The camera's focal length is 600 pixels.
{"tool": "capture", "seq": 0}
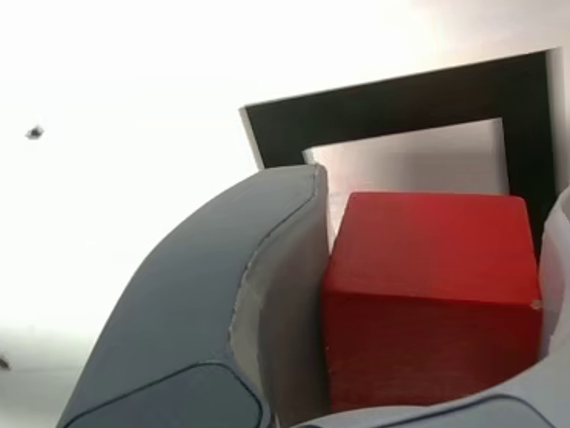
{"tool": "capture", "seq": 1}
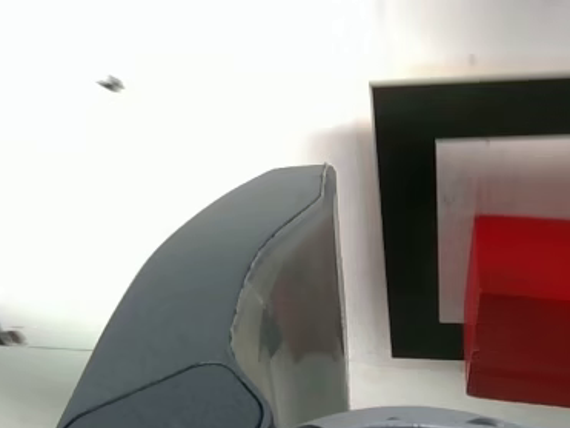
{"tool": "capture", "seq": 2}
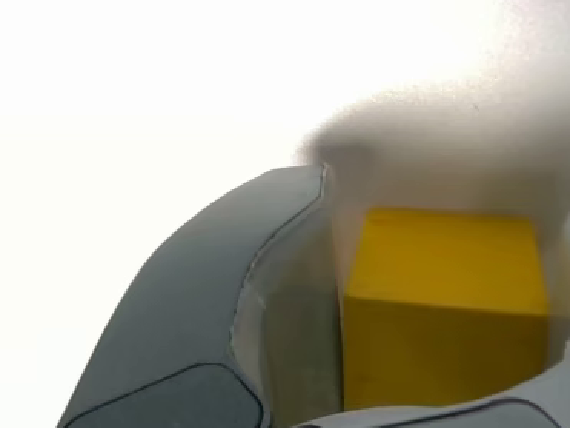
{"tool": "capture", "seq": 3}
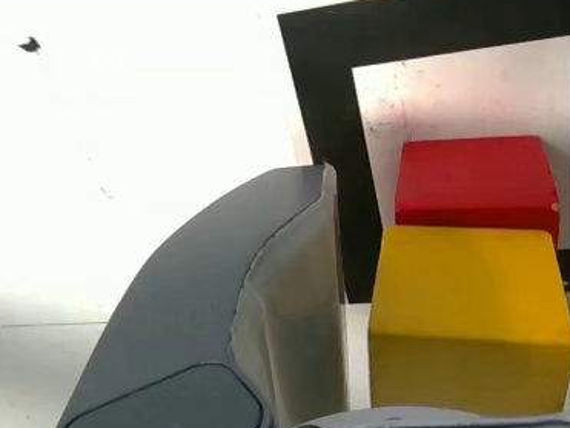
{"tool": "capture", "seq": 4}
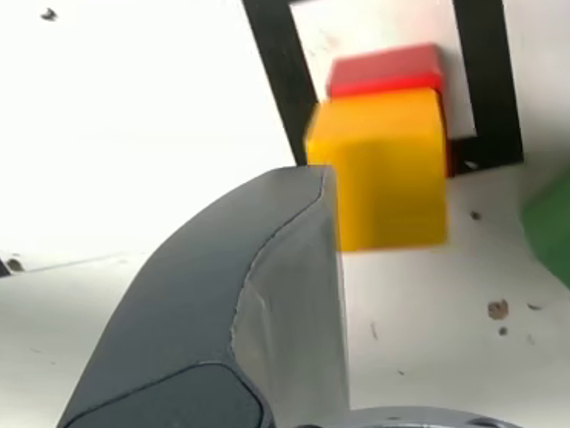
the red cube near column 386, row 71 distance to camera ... 8.4in
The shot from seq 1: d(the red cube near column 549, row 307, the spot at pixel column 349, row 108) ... 3.1in
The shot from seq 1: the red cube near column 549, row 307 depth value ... 5.9in
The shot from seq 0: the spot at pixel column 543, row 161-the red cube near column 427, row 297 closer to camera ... The red cube near column 427, row 297
